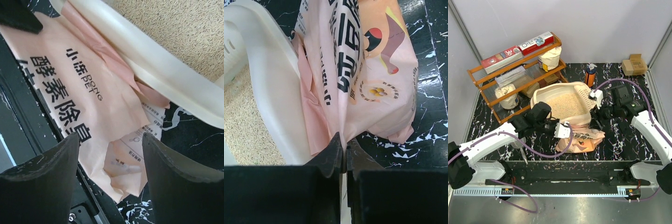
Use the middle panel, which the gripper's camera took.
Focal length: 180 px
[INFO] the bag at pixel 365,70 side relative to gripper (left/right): Right
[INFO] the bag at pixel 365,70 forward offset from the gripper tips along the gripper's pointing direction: 2.9 inches
